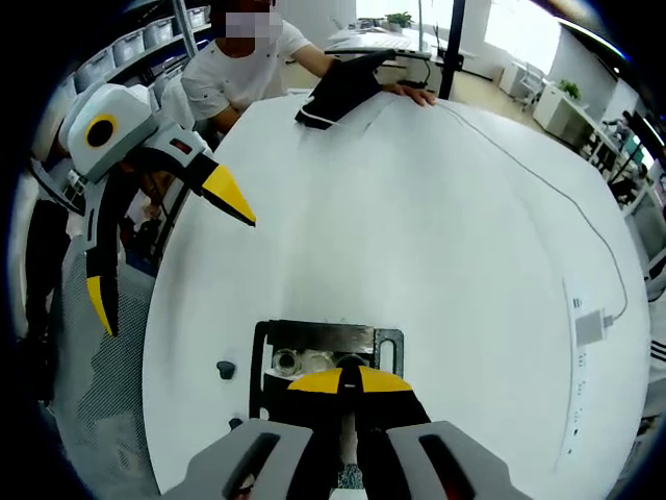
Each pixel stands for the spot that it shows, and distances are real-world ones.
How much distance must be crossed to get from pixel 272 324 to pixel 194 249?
177 mm

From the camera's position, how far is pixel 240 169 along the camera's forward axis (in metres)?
0.298

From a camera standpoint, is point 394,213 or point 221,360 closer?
point 221,360

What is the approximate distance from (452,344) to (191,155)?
27.0 centimetres

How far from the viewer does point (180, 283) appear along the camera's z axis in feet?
0.728

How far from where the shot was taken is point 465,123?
0.340m

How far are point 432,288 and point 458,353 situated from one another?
7.1cm

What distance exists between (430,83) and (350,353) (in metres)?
0.997

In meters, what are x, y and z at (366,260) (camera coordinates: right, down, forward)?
(0.023, -0.003, 0.222)

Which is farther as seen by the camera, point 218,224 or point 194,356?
point 218,224

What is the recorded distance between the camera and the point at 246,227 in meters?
0.249

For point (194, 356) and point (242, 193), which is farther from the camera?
point (242, 193)

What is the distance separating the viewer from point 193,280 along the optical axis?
0.223 meters

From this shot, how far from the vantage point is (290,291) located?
21.3 cm

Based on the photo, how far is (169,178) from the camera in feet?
3.768

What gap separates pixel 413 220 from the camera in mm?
240

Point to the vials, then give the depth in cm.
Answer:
[287,361], 14.3 cm

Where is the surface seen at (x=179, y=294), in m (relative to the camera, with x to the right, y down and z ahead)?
(-0.205, 0.037, 0.216)
